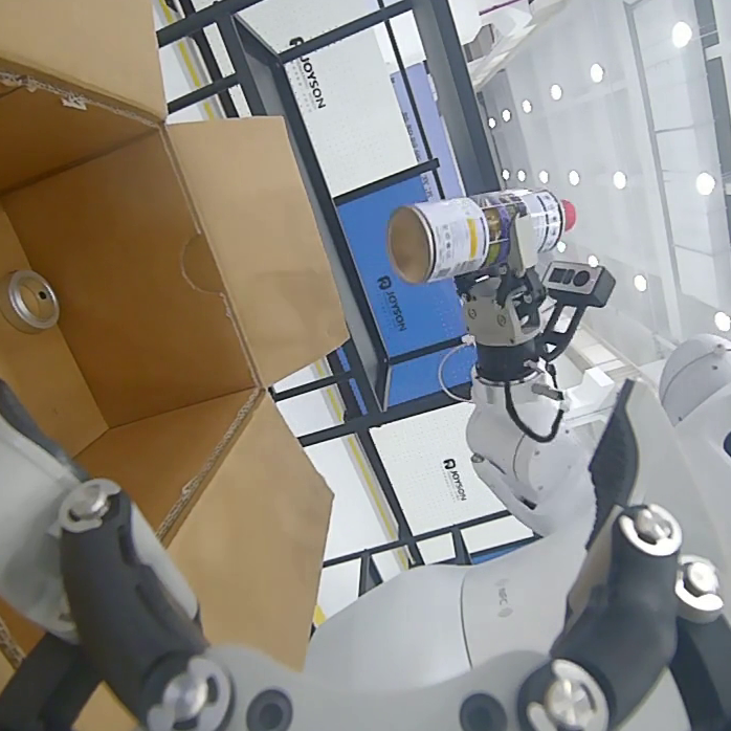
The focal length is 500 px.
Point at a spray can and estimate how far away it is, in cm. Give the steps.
Pixel: (436, 240)
Edge pixels: (476, 196), (487, 269)
Apparent size = sqrt((487 - 476)**2 + (269 - 196)**2) = 74 px
True size ~ 6.3 cm
Distance from the camera = focal length * true size / apparent size = 500 * 6.3 / 74 = 42.6 cm
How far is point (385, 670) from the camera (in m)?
0.423
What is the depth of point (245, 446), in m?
0.362
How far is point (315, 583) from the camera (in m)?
0.380
